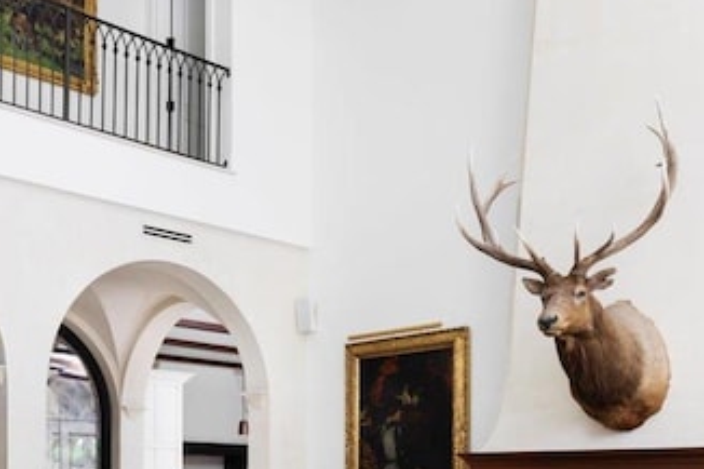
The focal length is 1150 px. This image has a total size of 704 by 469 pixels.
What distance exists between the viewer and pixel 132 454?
40.8ft

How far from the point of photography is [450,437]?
8.37 metres

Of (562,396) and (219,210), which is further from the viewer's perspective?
(219,210)

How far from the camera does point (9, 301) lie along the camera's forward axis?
25.0ft

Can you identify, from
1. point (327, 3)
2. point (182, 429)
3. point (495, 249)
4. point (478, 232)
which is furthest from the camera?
point (182, 429)

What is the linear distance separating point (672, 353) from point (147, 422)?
880cm

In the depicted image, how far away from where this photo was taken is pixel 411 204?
9.02 m

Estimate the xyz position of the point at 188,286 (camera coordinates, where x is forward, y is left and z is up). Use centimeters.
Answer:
(929, 133, -42)

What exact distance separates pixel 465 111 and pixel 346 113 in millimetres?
1350

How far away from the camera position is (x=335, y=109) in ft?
32.2

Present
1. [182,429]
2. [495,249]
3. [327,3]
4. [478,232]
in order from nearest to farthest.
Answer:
[495,249]
[478,232]
[327,3]
[182,429]

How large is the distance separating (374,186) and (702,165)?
3237 millimetres

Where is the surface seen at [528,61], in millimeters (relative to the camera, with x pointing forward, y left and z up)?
(8308, -1241, 1221)

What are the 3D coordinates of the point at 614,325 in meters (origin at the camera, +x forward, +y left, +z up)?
(6.49, -1.46, -0.51)

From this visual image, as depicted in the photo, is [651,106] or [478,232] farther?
[478,232]

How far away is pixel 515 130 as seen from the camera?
8.30m

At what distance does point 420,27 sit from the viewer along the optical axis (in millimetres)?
9139

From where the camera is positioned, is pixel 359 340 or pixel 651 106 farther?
pixel 359 340

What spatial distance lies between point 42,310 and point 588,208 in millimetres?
3729

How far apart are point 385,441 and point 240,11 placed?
147 inches

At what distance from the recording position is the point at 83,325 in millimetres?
12214

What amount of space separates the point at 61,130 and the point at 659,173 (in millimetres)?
4070

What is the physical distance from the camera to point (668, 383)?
6.51 meters
